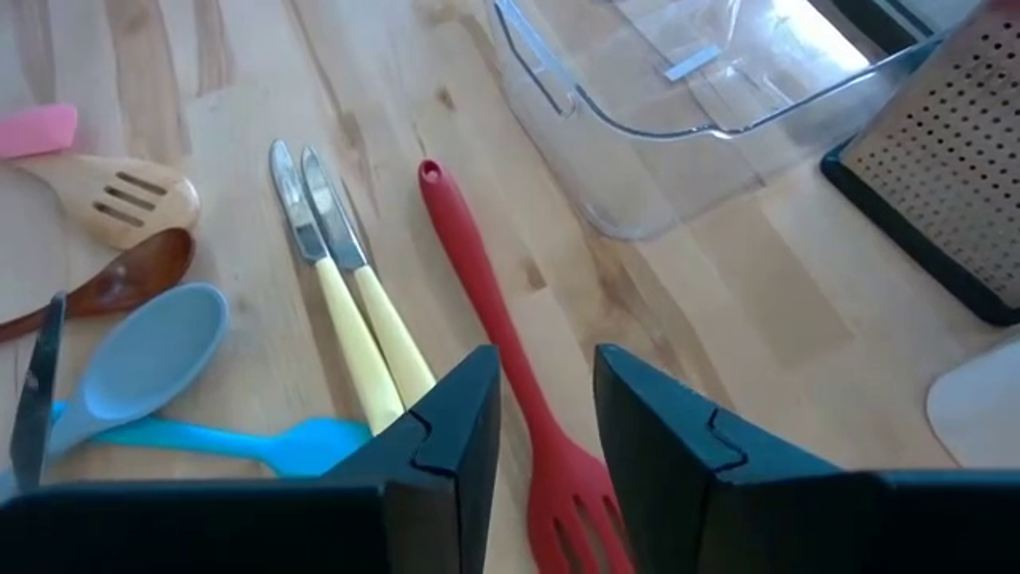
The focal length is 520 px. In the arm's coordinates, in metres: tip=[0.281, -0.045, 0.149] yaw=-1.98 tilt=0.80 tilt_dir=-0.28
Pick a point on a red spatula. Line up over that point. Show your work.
Red spatula: at (571, 496)
Where the gripper would land: (571, 456)
Offset right in the image: about -0.001 m
Offset up in the image: about -0.018 m
Image right, in the arm's axes = (cos(yaw), sin(yaw)) = (cos(-1.98), sin(-1.98)) = (-0.398, -0.917)
Image up, in the arm's axes = (-sin(yaw), cos(yaw)) = (0.917, -0.398)
Move = offset right * image right + offset up * image up = -0.001 * (-0.398, -0.917) + (-0.018) * (0.917, -0.398) = (-0.016, 0.008) m
Target = tip + move = (0.281, -0.045) + (-0.016, 0.008) = (0.265, -0.037) m
Length of the move = sqrt((-0.016)^2 + 0.008^2) = 0.018 m
Lined up already (within 0.02 m)? 0.018 < 0.02, so yes
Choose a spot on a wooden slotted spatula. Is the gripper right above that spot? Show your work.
Wooden slotted spatula: at (129, 196)
Where the gripper would land: (571, 456)
Offset right in the image: about -0.273 m
Offset up in the image: about 0.157 m
Image right, in the arm's axes = (cos(yaw), sin(yaw)) = (cos(-1.98), sin(-1.98)) = (-0.398, -0.917)
Image up, in the arm's axes = (-sin(yaw), cos(yaw)) = (0.917, -0.398)
Move = offset right * image right + offset up * image up = -0.273 * (-0.398, -0.917) + 0.157 * (0.917, -0.398) = (0.253, 0.188) m
Target = tip + move = (0.281, -0.045) + (0.253, 0.188) = (0.534, 0.143) m
Length of the move = sqrt(0.253^2 + 0.188^2) = 0.315 m
Lined up (within 0.02 m)? 0.315 >= 0.02, so no
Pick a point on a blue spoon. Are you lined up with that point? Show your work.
Blue spoon: at (306, 448)
Where the gripper would land: (571, 456)
Offset right in the image: about -0.131 m
Offset up in the image: about 0.004 m
Image right, in the arm's axes = (cos(yaw), sin(yaw)) = (cos(-1.98), sin(-1.98)) = (-0.398, -0.917)
Image up, in the arm's axes = (-sin(yaw), cos(yaw)) = (0.917, -0.398)
Move = offset right * image right + offset up * image up = -0.131 * (-0.398, -0.917) + 0.004 * (0.917, -0.398) = (0.056, 0.119) m
Target = tip + move = (0.281, -0.045) + (0.056, 0.119) = (0.337, 0.074) m
Length of the move = sqrt(0.056^2 + 0.119^2) = 0.132 m
Lined up (within 0.02 m)? 0.132 >= 0.02, so no
